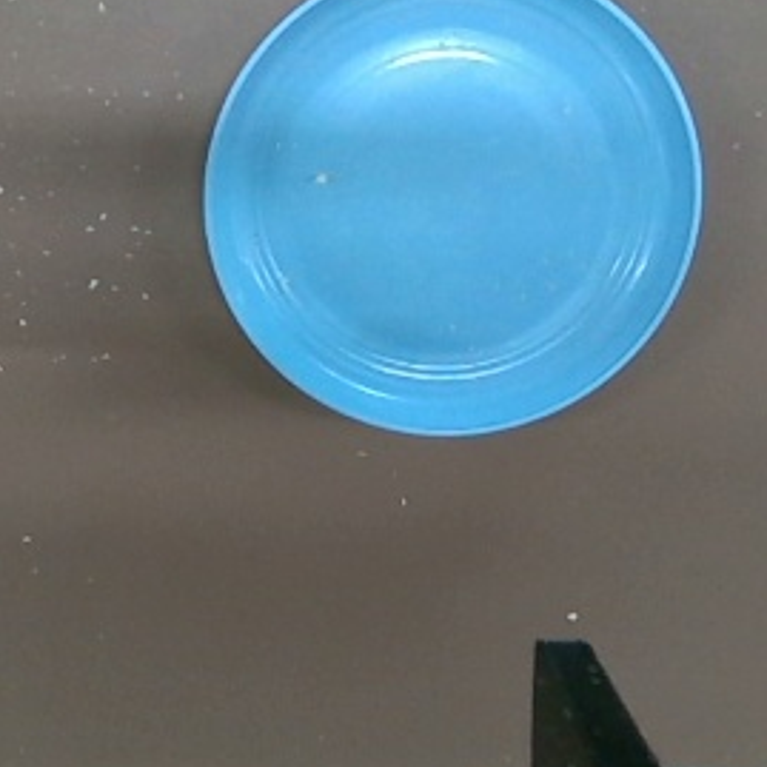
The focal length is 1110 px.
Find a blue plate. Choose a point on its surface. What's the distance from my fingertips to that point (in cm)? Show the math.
Where the fingertips would meet: pixel (211, 664), depth ≈ 16.4 cm
Blue plate: pixel (454, 192), depth ≈ 46.0 cm
Ahead = object depth − fingertip depth = 46.0 − 16.4 = 29.6 cm
Right of the fingertips ≈ 8.3 cm
Down from the fingertips ≈ -8.5 cm
Distance = √(ahead² + right² + down²) = √(29.6² + 8.3² + (-8.5)²) = 31.9 cm
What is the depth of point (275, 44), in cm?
42.7
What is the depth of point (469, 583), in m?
0.513
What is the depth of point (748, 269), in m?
0.473
